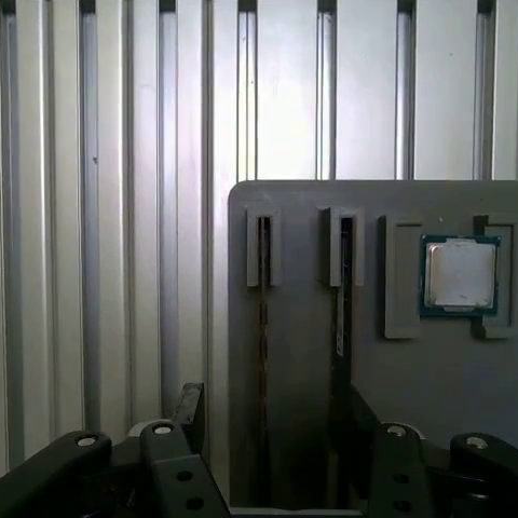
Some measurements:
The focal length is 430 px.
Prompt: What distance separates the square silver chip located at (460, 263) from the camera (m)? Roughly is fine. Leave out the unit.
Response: 0.19

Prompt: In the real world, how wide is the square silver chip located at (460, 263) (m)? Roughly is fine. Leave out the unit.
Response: 0.03

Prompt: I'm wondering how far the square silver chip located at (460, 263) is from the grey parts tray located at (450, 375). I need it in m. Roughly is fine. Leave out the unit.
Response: 0.06

